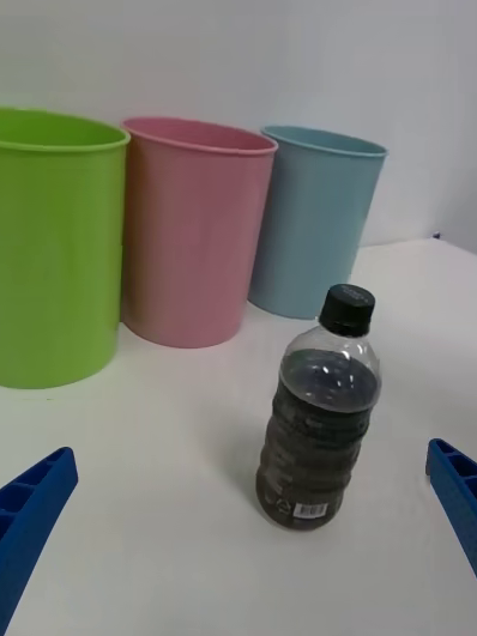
I want to know how far the bottle at pixel column 319, row 418 is from the spot at column 142, row 259. [metres] Digits only. 0.285
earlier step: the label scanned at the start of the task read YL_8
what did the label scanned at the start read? it read YL_8
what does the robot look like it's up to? it seems to be about to pick up the bottle, maybe to sort it into one of the bins.
How far is the bottle at pixel column 319, row 418 from me, looking through this camera? [metres] Digits only. 0.293
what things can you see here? three coloured bins, a bottle, blue gripper fingers
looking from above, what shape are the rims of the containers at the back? round
